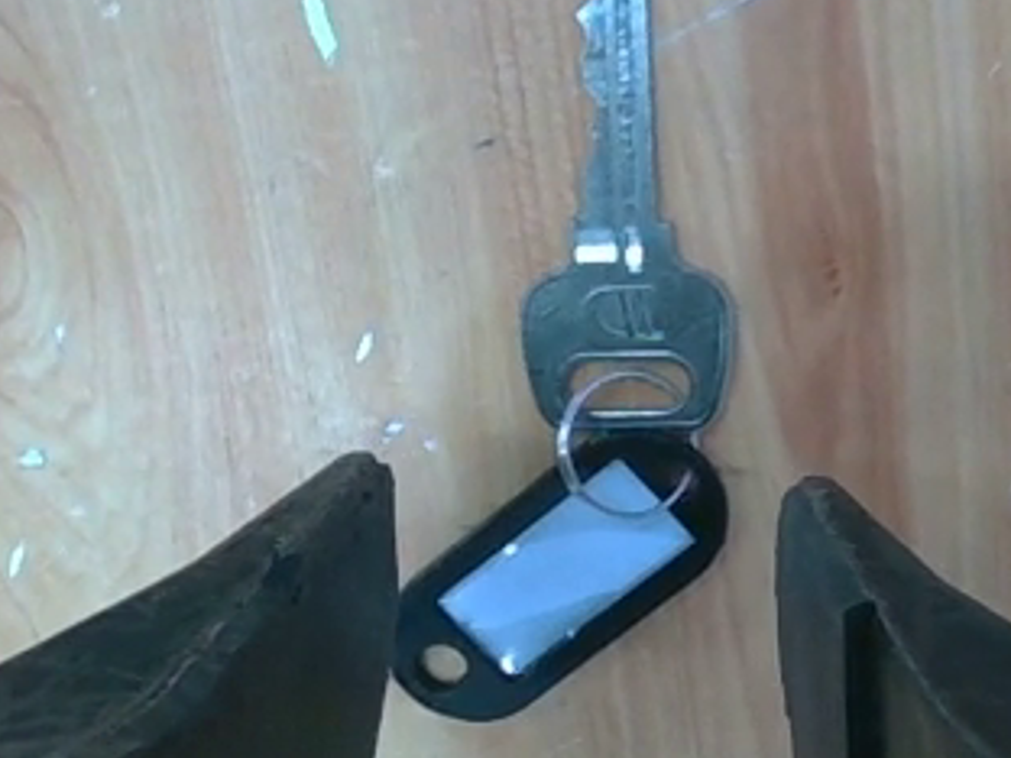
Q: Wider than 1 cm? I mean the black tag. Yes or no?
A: yes
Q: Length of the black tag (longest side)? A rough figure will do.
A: It comes to about 5 cm.
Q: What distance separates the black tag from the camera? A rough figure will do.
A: That's 17 cm.
